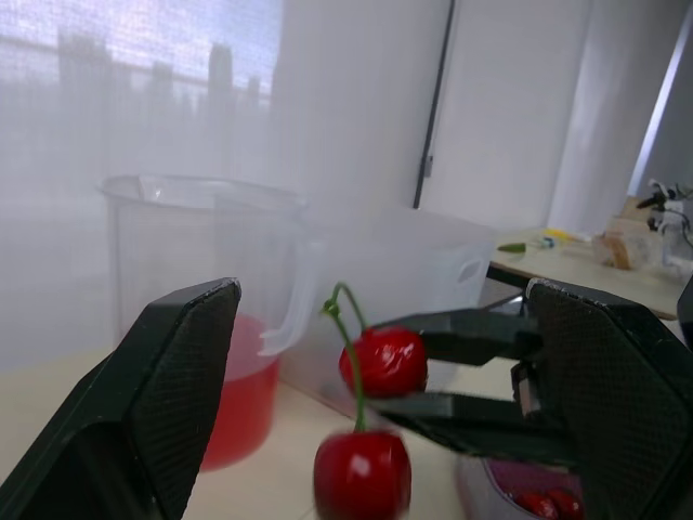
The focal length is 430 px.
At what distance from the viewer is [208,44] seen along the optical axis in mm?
711

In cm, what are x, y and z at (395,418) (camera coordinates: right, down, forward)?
(1.5, 4.9, 13.3)

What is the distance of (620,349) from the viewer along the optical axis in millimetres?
68

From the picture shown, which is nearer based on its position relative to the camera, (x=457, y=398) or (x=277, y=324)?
(x=457, y=398)

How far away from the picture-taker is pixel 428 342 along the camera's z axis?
150mm

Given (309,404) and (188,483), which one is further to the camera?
(309,404)

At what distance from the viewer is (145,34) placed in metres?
0.624

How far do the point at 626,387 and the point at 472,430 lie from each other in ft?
0.249

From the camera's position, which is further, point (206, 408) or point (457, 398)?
point (457, 398)

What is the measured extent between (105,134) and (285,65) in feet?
1.241

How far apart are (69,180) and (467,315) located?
649mm

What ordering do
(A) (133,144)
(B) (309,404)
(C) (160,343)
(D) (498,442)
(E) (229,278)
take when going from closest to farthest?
(C) (160,343)
(E) (229,278)
(D) (498,442)
(B) (309,404)
(A) (133,144)

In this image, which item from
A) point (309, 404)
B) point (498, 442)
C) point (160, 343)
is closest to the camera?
point (160, 343)

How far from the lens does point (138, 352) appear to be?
0.207 ft

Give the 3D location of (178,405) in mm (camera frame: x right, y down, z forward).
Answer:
(-27, 23, 67)

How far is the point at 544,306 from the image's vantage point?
96mm

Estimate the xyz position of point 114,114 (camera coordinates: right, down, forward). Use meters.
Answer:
(-0.342, -0.216, 0.625)

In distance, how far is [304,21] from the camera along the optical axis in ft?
2.786

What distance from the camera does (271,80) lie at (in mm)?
830

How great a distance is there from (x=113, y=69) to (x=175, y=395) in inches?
27.12

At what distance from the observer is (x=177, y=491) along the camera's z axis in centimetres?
6.8

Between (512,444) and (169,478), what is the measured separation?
108mm
